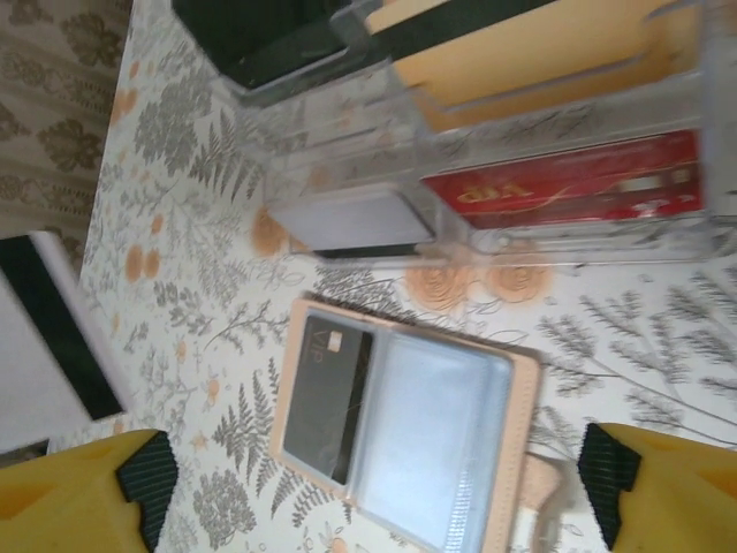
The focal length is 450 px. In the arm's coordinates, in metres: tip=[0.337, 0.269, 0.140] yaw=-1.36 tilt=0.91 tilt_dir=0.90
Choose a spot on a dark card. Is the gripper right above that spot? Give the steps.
Dark card: pixel (336, 350)
Spot straight below the gripper: (563, 407)
Gap right in the image: about -0.120 m
Gap up in the image: about 0.030 m
Image right, in the arm's axes = (cos(yaw), sin(yaw)) = (cos(-1.36), sin(-1.36)) = (0.209, -0.978)
Image up, in the arm's axes = (-sin(yaw), cos(yaw)) = (0.978, 0.209)
Move = gap right * image right + gap up * image up = -0.120 * (0.209, -0.978) + 0.030 * (0.978, 0.209) = (0.004, 0.124) m
New position = tip + move = (0.337, 0.269) + (0.004, 0.124) = (0.341, 0.393) m
Length of the move = sqrt(0.004^2 + 0.124^2) = 0.124 m
Lined up (within 0.02 m)? 0.124 >= 0.02, so no
